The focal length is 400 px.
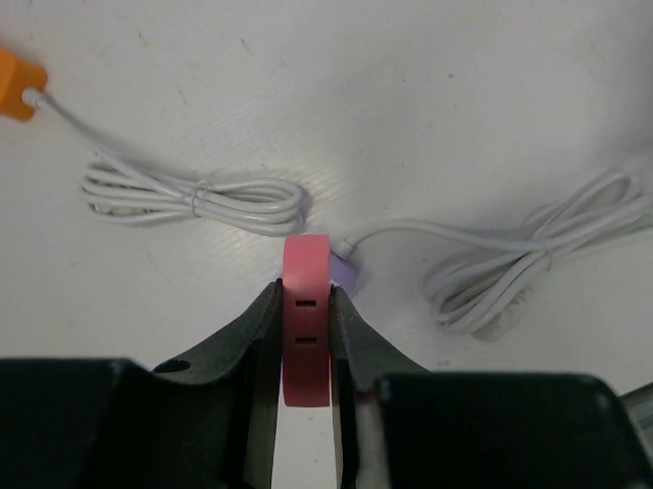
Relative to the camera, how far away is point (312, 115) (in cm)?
31.4

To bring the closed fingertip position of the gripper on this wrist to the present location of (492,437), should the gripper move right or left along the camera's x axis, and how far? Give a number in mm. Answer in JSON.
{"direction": "right", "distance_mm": 19}

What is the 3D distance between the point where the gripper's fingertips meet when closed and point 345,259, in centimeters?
16.9

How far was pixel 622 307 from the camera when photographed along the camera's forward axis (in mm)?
303

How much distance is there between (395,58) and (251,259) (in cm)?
19.4

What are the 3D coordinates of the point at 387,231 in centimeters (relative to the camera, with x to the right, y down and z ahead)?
(4.9, -1.2, 31.5)

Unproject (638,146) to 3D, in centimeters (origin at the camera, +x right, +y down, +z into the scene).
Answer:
(23.3, -7.5, 29.4)

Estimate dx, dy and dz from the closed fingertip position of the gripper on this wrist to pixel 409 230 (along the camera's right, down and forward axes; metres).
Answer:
(0.072, -0.031, 0.164)

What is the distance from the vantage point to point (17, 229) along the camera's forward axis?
0.343 m

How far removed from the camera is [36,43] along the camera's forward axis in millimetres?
330

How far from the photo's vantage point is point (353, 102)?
31.0 centimetres

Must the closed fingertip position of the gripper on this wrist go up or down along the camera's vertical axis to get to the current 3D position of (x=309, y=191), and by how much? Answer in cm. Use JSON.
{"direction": "up", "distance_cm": 6.2}

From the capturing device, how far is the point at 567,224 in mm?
278

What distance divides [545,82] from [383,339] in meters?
0.293

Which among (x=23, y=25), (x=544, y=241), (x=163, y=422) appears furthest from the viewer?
(x=23, y=25)

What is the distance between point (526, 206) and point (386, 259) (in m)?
0.115

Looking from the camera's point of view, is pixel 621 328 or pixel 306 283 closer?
pixel 306 283

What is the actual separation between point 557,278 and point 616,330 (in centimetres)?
6.1

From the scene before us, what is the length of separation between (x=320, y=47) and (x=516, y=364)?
0.293 metres

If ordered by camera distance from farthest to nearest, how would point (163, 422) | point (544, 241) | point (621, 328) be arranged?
1. point (621, 328)
2. point (544, 241)
3. point (163, 422)

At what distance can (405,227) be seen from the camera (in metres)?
0.311

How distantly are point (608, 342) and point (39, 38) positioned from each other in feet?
1.712

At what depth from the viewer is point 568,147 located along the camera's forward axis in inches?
11.76

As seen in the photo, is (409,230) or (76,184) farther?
(76,184)

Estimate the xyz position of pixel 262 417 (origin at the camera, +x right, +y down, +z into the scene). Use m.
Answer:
(-0.008, 0.021, 0.049)

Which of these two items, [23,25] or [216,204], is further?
[23,25]

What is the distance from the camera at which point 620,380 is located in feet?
1.007
